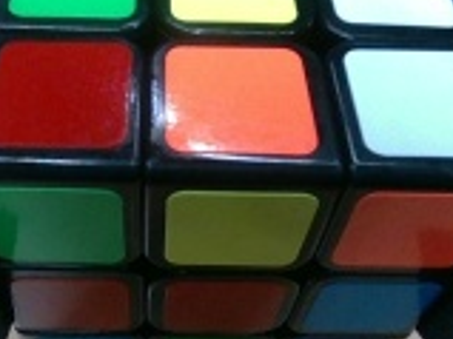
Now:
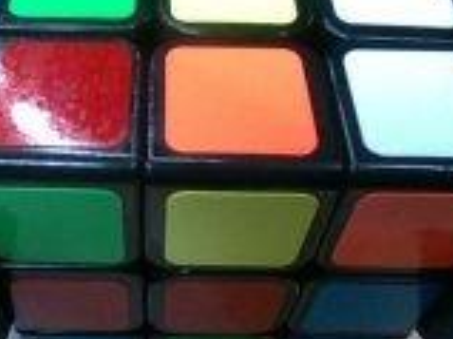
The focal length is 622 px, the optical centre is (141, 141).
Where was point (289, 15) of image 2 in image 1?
moved
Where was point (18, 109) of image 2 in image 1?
moved
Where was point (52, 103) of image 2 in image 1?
moved
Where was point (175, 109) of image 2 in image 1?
moved
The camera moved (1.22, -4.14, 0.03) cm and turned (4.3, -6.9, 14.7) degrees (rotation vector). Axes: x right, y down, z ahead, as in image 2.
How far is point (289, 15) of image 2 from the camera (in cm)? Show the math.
Match in image 1: it moved, so can't triangulate
Depth by eye: about 7.9 cm
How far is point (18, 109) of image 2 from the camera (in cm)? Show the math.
Match in image 1: it moved, so can't triangulate
Depth by eye: about 7.1 cm
